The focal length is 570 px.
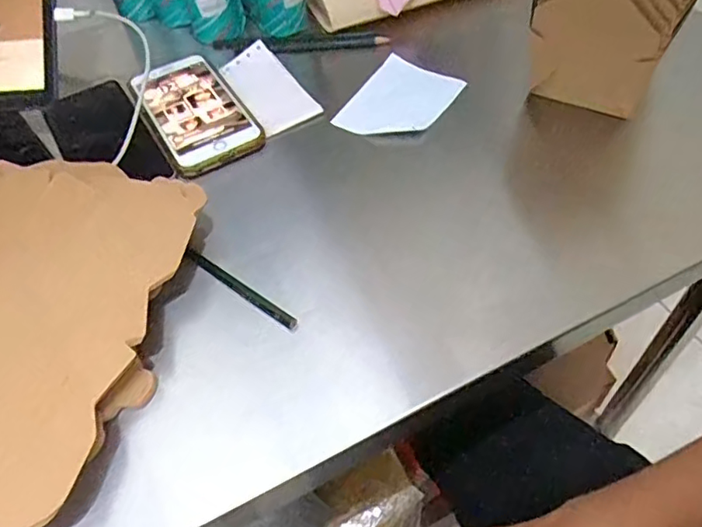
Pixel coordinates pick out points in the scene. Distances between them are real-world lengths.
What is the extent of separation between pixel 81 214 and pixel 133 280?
0.075 meters

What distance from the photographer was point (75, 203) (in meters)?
0.420

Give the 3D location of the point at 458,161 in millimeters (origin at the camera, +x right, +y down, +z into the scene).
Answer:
(118, -112, 623)

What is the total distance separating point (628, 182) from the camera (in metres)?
0.553

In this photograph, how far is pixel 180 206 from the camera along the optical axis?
411 mm

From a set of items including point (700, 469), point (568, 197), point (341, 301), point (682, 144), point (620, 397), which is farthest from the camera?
point (620, 397)

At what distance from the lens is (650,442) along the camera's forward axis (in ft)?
3.371

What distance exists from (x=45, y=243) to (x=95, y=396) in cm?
12.7

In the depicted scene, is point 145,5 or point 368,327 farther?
point 368,327

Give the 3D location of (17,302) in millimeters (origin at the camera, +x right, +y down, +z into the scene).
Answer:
(-221, 26, 377)

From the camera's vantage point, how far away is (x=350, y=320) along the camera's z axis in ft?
2.438

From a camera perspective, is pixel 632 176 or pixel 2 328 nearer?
pixel 2 328

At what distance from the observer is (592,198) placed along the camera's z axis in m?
0.585

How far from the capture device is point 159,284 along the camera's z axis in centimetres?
38.3

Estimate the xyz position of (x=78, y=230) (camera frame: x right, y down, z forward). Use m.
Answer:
(-0.196, -0.024, 0.409)

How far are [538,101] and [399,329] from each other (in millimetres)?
340

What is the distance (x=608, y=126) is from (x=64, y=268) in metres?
0.463

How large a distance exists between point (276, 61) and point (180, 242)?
250 mm

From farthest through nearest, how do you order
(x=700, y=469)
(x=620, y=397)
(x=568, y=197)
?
(x=620, y=397), (x=568, y=197), (x=700, y=469)

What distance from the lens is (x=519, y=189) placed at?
0.608 meters

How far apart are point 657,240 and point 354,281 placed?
344 mm

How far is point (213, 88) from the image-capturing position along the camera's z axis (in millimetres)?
539

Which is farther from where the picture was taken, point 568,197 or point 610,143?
point 568,197
